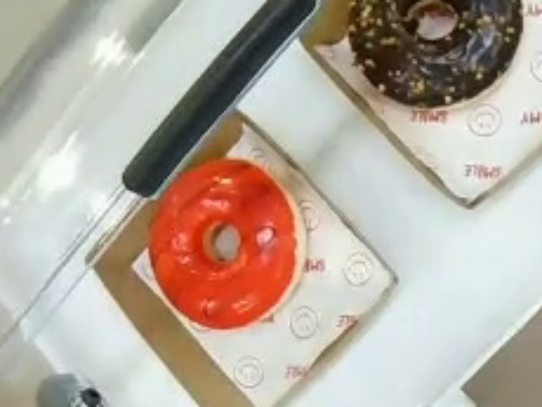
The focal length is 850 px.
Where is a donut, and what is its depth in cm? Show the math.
Position in the image: (437, 15)
Endpoints: (349, 23), (521, 23)
Apparent span = 521 - 349 = 172 px
Actual span ≈ 9.1 cm
Depth = focal length · actual span / apparent span = 850 · 9.1 / 172 = 45.0 cm
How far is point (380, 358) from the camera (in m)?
0.446
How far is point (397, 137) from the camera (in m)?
0.453
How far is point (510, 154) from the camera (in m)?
0.443
